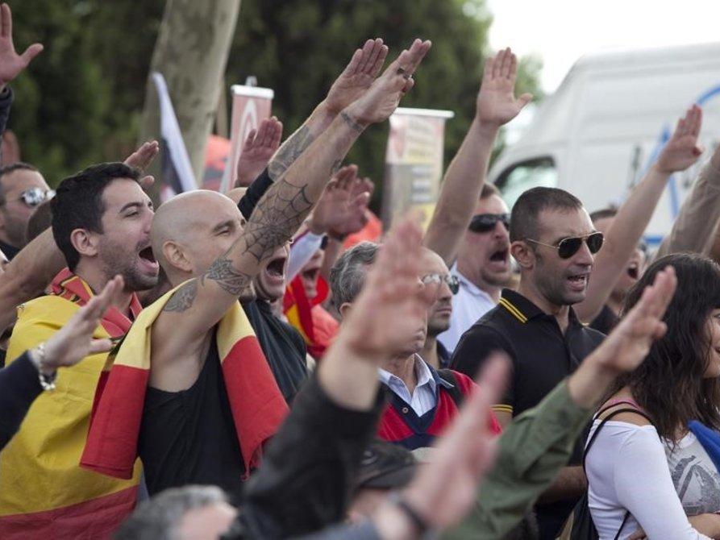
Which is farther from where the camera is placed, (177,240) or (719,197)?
(719,197)

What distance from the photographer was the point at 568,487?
9858 millimetres

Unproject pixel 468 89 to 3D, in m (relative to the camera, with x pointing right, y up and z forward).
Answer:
(1.88, 3.14, 49.68)

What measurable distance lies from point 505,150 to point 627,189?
11.9ft

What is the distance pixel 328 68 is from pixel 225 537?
4219 cm

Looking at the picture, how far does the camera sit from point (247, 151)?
11720 millimetres

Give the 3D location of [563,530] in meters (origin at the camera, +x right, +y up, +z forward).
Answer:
(0.71, -0.91, 9.90)

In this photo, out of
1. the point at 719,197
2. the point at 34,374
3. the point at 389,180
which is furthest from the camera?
the point at 389,180

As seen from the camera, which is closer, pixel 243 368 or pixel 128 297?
pixel 243 368

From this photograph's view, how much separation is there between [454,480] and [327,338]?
9185 mm

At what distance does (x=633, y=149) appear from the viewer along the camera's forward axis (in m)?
21.6

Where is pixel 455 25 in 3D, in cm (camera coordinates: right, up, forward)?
(167, 430, 5006)

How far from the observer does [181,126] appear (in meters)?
19.0

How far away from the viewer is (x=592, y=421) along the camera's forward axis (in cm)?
890

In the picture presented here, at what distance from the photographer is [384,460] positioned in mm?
6137

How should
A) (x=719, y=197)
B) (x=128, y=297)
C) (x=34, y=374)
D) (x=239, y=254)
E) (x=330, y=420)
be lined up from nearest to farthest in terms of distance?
(x=330, y=420)
(x=34, y=374)
(x=239, y=254)
(x=128, y=297)
(x=719, y=197)

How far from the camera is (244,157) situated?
460 inches

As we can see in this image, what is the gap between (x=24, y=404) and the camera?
22.4 ft

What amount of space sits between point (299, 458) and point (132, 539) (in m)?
0.47

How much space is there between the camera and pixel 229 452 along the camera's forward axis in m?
8.30

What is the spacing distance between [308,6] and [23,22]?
478 inches

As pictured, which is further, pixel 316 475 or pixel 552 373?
pixel 552 373

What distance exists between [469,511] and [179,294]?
7.30 feet
